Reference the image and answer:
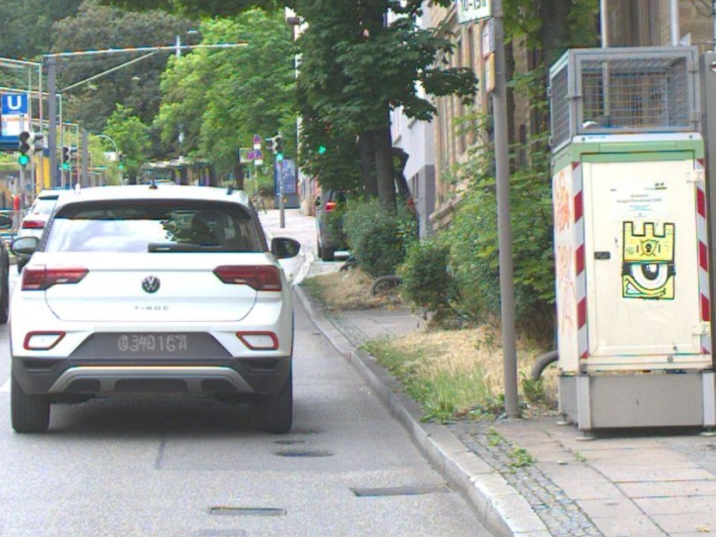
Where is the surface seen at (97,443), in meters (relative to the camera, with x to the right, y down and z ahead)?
(-1.66, 1.11, 18.79)

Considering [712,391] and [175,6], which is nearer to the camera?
[712,391]

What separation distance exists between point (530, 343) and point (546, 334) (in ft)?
3.23

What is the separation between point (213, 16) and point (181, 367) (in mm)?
27443

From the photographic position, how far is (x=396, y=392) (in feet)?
72.9

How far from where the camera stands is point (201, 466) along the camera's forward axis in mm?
17274

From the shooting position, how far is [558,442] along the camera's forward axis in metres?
16.8

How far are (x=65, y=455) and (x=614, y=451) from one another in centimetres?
366

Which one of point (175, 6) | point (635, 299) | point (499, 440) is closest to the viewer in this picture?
point (635, 299)

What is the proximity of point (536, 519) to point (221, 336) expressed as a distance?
178 inches

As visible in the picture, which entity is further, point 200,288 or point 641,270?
point 200,288

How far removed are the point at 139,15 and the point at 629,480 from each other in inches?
1120

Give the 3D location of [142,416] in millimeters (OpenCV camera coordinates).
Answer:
(-1282, 881, 17532)

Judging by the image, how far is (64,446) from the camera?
58.7ft

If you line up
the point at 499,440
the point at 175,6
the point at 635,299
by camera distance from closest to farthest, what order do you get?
the point at 635,299 → the point at 499,440 → the point at 175,6

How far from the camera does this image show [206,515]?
14.5m

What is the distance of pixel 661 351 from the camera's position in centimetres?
1578

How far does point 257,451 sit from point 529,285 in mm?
2762

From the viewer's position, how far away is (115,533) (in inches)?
533

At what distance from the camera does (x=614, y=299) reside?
15665 millimetres

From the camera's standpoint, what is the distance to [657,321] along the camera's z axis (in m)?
15.8

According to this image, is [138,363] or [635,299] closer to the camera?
[635,299]

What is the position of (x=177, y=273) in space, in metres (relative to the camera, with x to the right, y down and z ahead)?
(-1.07, 0.03, 17.44)
